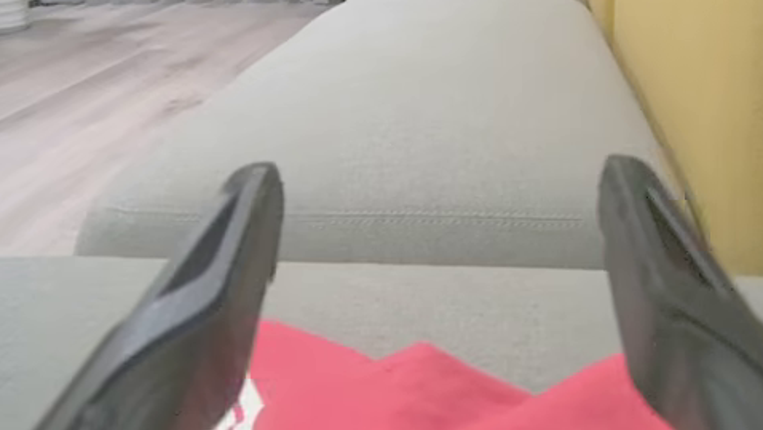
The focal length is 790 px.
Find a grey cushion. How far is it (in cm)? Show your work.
Location: (439, 112)
Edges: (175, 123), (652, 133)
Apparent size = sqrt((652 - 175)^2 + (133 - 123)^2) = 477 px
Actual size: about 50.7 cm
Distance = focal length * actual size / apparent size = 790 * 50.7 / 477 = 84.0 cm
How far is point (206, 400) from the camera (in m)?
0.082
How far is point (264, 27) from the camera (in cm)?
323.6
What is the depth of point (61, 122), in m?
2.075
